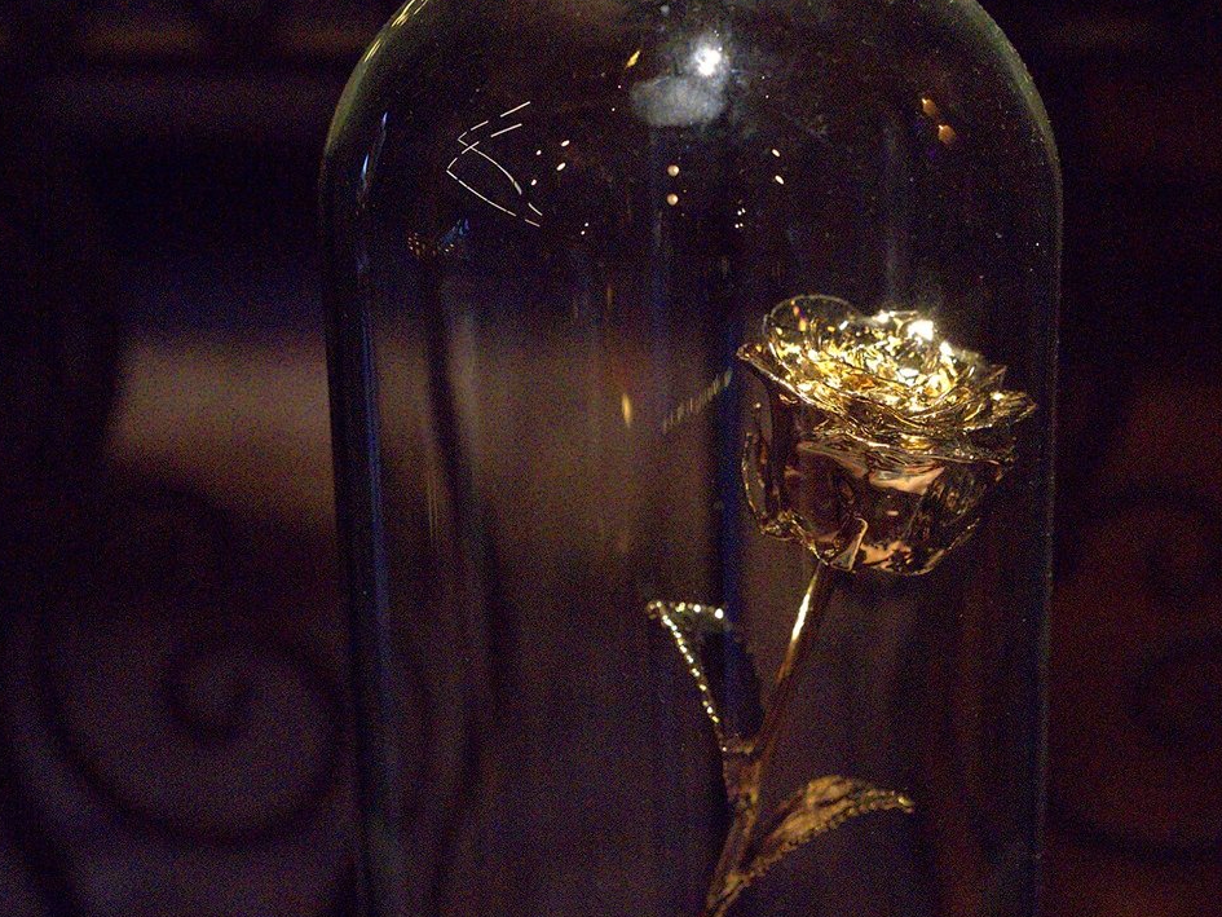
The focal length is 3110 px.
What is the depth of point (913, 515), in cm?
53.2
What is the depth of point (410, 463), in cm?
57.4
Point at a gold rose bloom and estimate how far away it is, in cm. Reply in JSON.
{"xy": [872, 436], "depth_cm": 52.0}
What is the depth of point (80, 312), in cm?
74.8
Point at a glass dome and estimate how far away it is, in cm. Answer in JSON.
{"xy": [693, 750], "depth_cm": 58.5}
